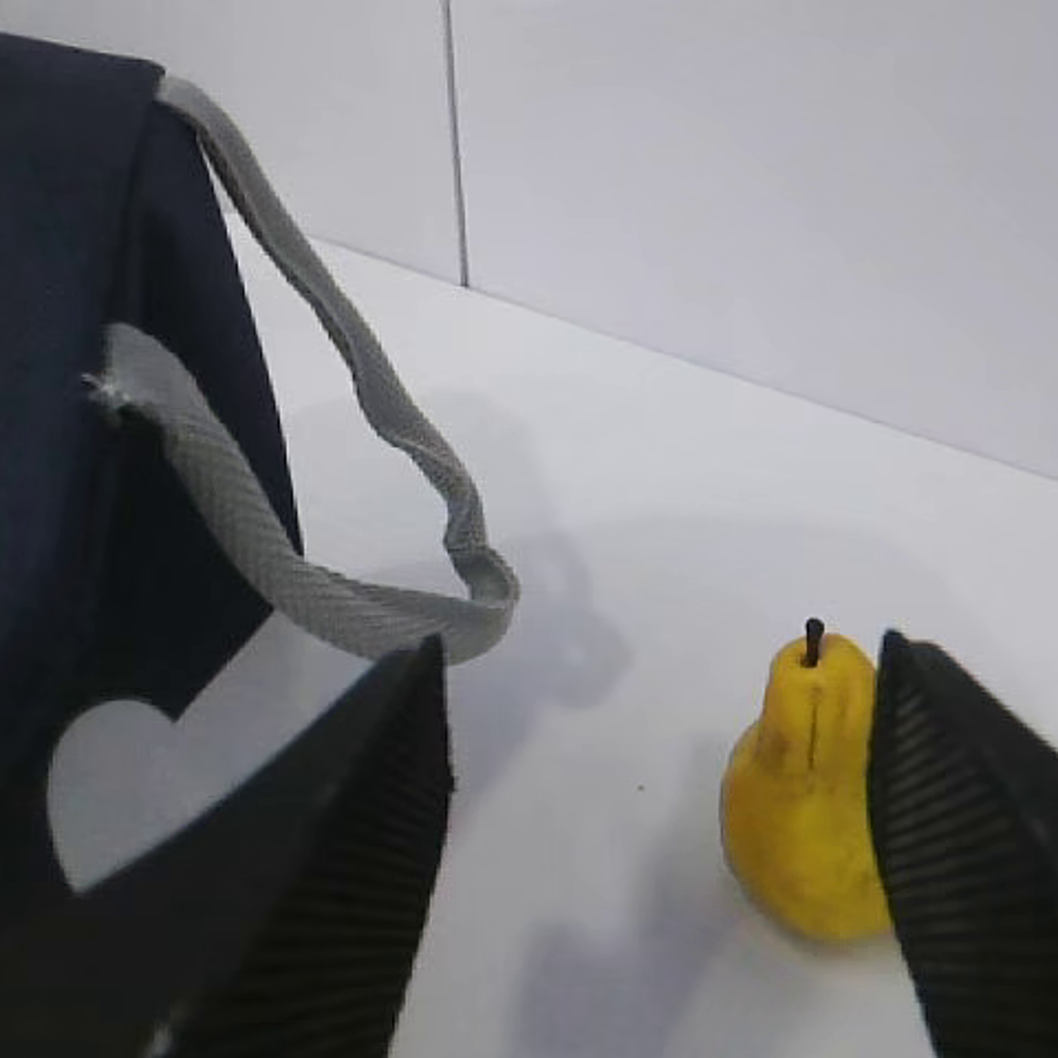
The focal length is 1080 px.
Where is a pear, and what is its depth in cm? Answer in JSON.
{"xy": [807, 781], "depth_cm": 27.7}
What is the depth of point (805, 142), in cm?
49.9
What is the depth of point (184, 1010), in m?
0.059
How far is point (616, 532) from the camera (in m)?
0.462
